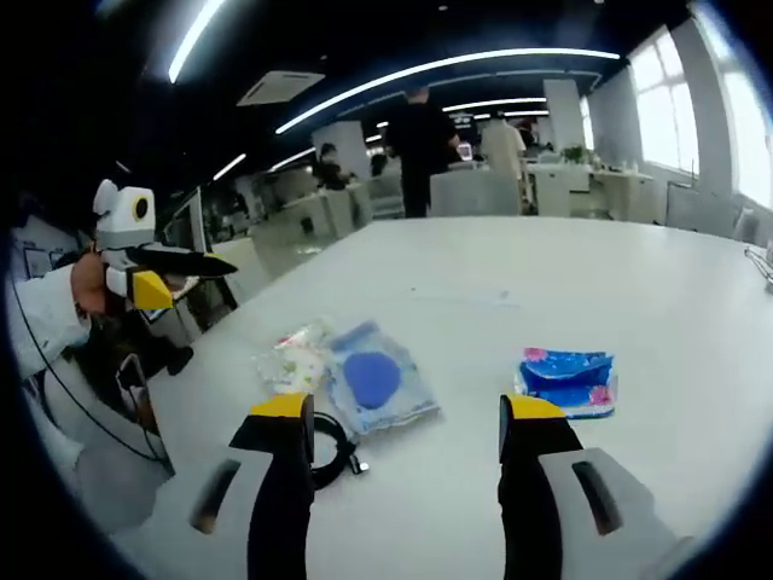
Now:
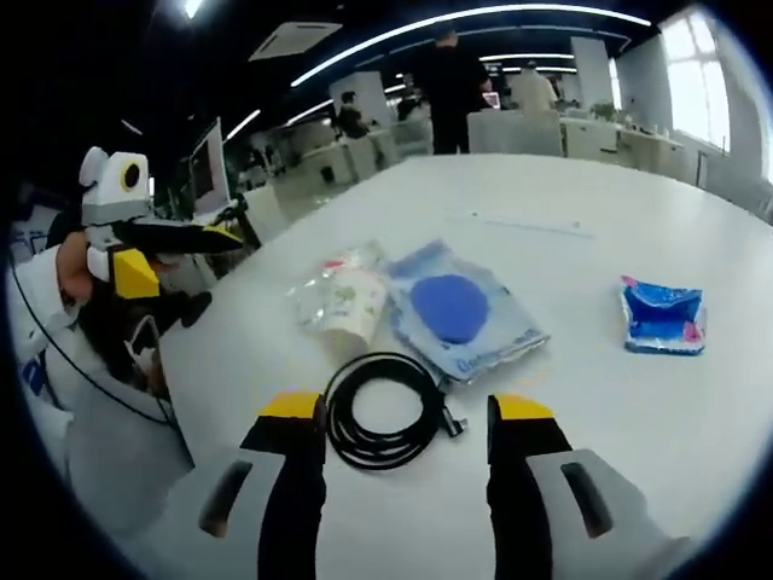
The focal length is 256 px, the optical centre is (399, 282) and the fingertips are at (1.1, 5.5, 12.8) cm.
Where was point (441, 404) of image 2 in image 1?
[350, 451]
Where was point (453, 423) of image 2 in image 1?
[356, 465]
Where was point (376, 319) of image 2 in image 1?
[314, 386]
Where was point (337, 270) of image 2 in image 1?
[287, 345]
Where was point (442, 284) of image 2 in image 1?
[368, 359]
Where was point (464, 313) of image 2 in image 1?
[379, 384]
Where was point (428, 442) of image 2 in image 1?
[334, 478]
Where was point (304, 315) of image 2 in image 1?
[267, 377]
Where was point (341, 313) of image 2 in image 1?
[285, 382]
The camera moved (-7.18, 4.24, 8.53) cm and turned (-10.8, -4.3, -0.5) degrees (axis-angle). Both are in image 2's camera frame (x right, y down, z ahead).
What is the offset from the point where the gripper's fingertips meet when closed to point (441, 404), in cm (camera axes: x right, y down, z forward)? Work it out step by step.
In image 1: (350, 451)
Lens distortion: too large to triangulate
Depth by eye ~ 18.5 cm
Right of the camera ~ 3.3 cm
Down from the camera ~ 9.7 cm
Offset = (right, down, depth) - fingertips = (3.3, 9.7, 18.5) - (1.1, 5.5, 12.8) = (2.2, 4.2, 5.7) cm
Would the fingertips close on that exact spot? no
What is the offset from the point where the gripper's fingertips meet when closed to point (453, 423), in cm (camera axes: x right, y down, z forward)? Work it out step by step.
In image 1: (356, 465)
Lens distortion: too large to triangulate
Depth by eye ~ 17.4 cm
Right of the camera ~ 4.2 cm
Down from the camera ~ 11.0 cm
Offset = (right, down, depth) - fingertips = (4.2, 11.0, 17.4) - (1.1, 5.5, 12.8) = (3.1, 5.5, 4.6) cm
Would the fingertips close on that exact spot? no
